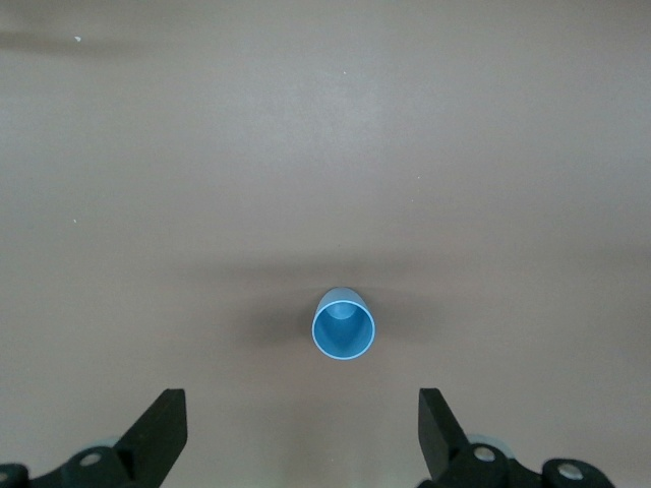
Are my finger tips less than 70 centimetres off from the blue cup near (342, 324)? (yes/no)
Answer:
Yes
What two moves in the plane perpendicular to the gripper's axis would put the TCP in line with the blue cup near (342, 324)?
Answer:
Right 3.0 centimetres / down 8.8 centimetres
